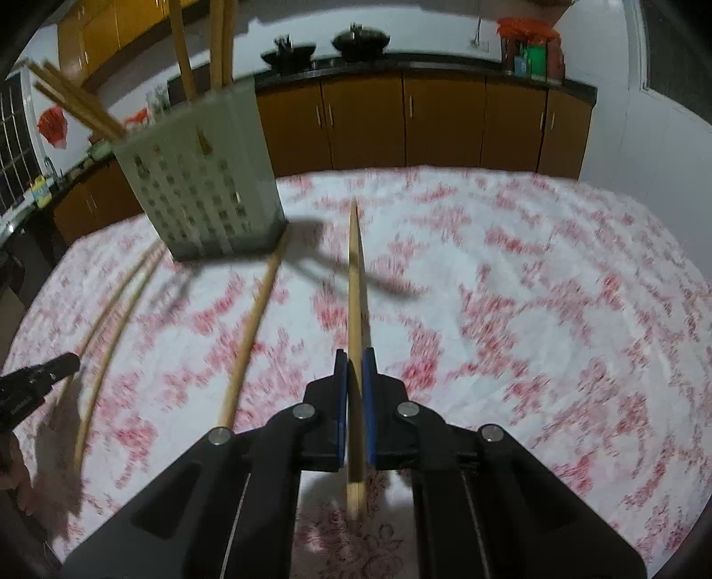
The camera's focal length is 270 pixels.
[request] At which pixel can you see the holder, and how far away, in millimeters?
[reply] x=200, y=177, 174 mm
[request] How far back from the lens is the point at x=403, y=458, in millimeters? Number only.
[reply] 61
